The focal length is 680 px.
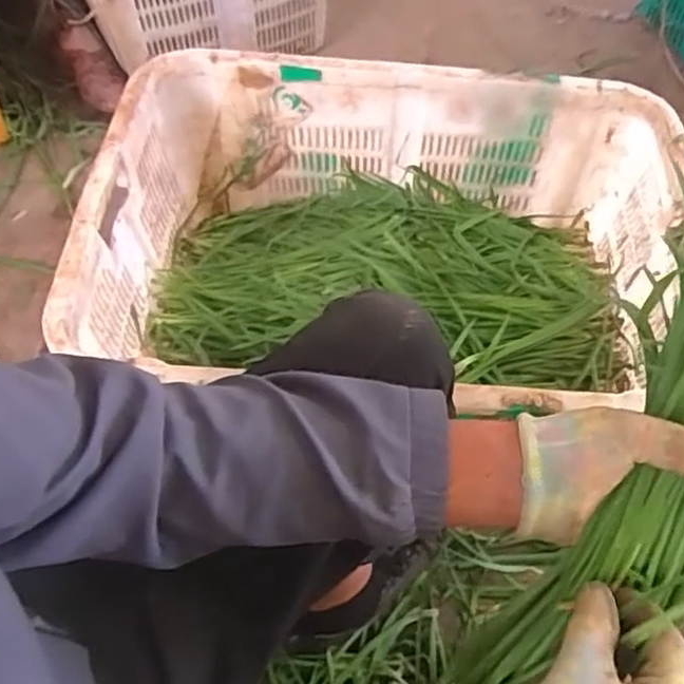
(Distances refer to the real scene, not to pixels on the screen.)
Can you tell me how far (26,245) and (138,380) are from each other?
2.822ft

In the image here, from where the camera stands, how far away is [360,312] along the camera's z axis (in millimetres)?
485

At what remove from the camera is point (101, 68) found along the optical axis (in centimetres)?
126.3

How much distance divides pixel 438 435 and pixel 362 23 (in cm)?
135.9

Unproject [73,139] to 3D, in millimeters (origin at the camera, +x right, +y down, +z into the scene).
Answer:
(-478, -366, 1263)

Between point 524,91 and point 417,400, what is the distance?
0.590m

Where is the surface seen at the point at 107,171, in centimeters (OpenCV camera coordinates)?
(-25.2, -18.6, 75.9)

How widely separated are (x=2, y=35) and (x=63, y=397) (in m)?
1.199

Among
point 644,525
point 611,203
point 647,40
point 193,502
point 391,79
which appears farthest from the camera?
point 647,40

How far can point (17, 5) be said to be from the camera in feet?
4.016

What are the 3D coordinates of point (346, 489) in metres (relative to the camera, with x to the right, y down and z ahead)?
(0.004, 0.085, 0.398)

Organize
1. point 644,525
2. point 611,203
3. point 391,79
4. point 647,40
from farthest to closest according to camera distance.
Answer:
point 647,40 → point 611,203 → point 391,79 → point 644,525

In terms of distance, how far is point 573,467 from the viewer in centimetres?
37.2

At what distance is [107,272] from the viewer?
776 millimetres

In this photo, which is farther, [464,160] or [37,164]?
[37,164]

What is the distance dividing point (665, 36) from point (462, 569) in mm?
1222

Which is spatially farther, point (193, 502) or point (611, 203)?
point (611, 203)

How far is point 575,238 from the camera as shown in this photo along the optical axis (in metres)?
1.042

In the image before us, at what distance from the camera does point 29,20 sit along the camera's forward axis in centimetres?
123.6

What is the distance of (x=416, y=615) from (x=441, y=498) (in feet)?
1.752

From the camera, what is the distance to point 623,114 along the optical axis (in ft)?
2.813

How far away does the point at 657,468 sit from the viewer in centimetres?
37.3

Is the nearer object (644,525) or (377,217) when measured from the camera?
(644,525)
